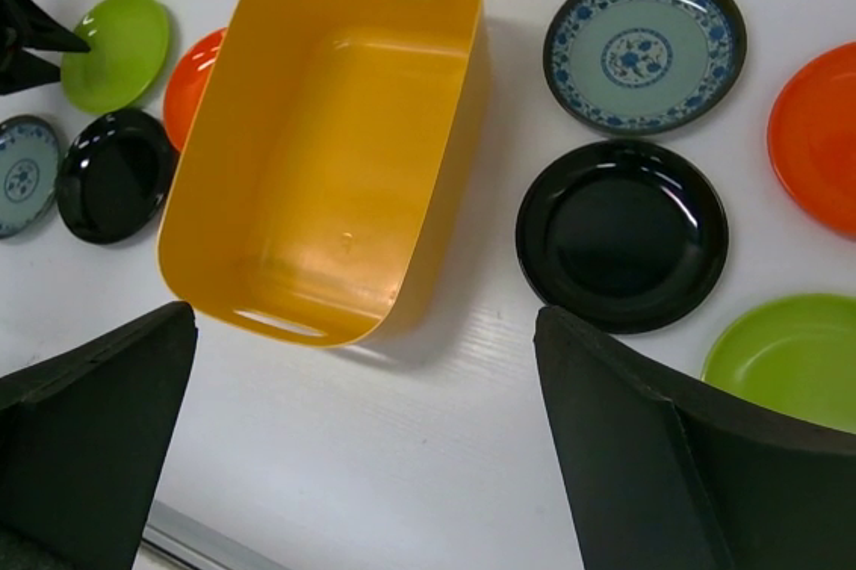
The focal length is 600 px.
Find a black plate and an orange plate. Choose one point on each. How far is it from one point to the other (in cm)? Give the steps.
Black plate: at (622, 226), depth ≈ 45.6 cm
Orange plate: at (814, 112), depth ≈ 42.9 cm
Difference across the image ≈ 15.5 cm
Depth difference = 45.6 - 42.9 = 2.7 cm
Straight-line distance = √(difference across the image² + depth difference²) = √(15.5² + 2.7²) = 15.7 cm
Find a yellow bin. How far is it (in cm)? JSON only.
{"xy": [322, 173], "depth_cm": 55.3}
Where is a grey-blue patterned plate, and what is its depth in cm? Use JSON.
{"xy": [14, 165], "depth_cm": 69.3}
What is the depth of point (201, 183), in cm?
48.7
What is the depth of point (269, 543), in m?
0.50
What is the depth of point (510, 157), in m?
0.50
